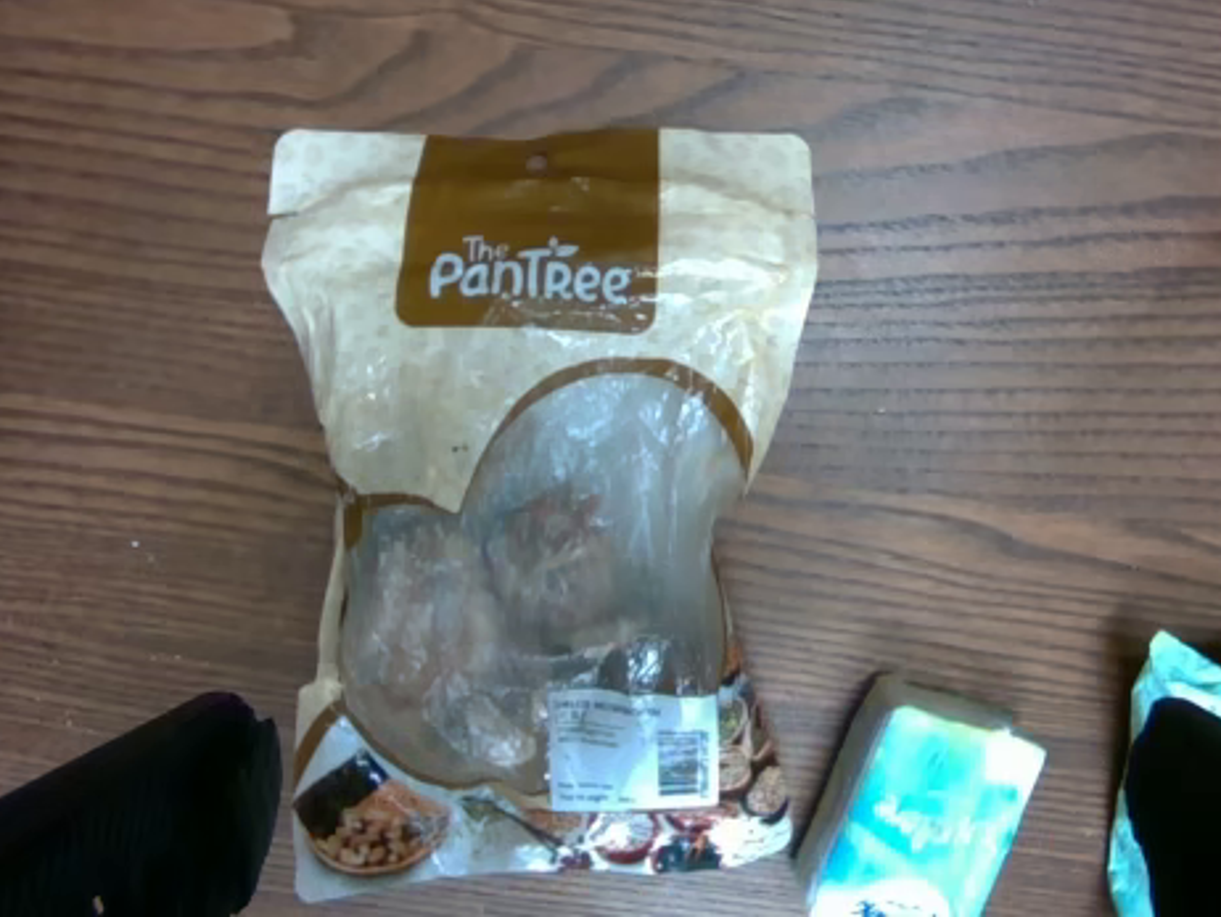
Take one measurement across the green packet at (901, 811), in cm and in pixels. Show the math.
Real size ≈ 5.7 cm
Endpoints: (827, 782), (1006, 853)
Size in the image = √((1006 - 827)² + (853 - 782)²) = 193 px
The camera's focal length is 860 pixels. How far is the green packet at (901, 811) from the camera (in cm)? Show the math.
Distance = focal length × real size / size in the image = 860 × 5.7 / 193 = 25.4 cm
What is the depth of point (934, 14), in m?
0.251
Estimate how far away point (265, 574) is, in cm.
26.9
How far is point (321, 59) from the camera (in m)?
0.251
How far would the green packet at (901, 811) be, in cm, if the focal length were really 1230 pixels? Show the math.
Distance = focal length × real size / size in the image = 1230 × 5.7 / 193 = 36.3 cm
